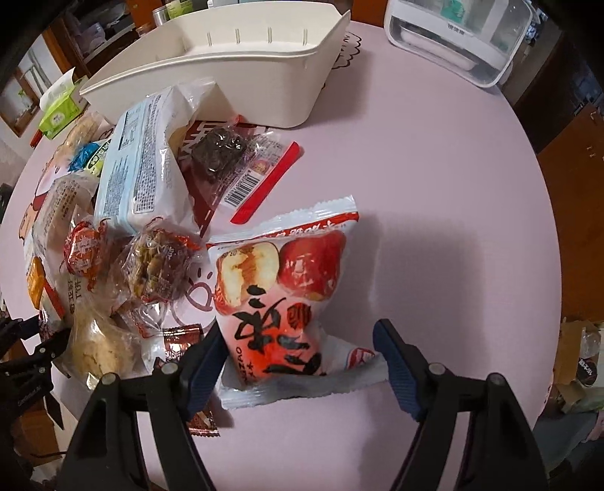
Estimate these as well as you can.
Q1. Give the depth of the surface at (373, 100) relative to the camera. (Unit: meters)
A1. 0.210 meters

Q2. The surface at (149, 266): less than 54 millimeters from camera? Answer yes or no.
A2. no

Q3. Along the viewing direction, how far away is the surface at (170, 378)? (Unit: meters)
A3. 0.065 meters

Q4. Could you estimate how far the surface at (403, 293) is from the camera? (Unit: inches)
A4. 6.1 inches

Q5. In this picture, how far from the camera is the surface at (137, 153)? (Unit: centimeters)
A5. 13.6 centimeters

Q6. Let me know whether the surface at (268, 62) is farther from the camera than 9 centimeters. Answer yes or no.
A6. yes

